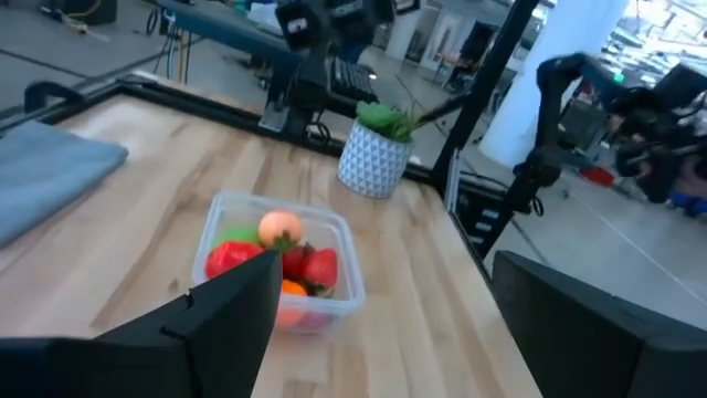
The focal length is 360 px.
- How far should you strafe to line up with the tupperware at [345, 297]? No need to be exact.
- Left by 23mm
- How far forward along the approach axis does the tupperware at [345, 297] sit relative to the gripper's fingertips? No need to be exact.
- 223mm
